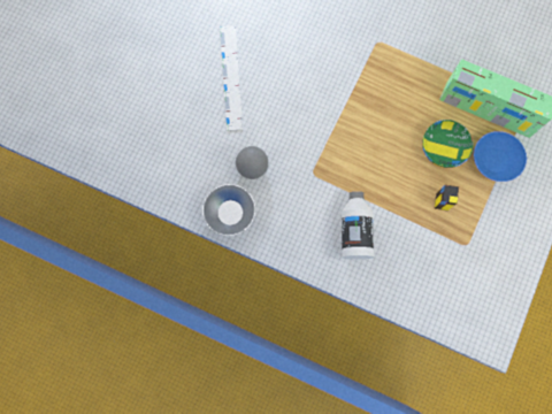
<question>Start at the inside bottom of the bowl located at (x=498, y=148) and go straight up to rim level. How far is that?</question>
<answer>About 2.6cm</answer>
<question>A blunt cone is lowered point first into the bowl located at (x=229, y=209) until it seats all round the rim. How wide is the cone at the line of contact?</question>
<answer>About 10.1cm</answer>
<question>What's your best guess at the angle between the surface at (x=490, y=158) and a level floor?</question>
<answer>About 1 degree</answer>
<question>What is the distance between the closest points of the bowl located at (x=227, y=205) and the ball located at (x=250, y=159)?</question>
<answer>About 2.0cm</answer>
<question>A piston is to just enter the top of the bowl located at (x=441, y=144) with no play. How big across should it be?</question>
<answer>About 9.8cm</answer>
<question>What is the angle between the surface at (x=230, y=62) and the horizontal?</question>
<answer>About 0 degrees</answer>
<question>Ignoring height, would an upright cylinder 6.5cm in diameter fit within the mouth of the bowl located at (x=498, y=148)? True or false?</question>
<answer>True</answer>
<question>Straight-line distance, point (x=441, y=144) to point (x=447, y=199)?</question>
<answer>About 14.9cm</answer>
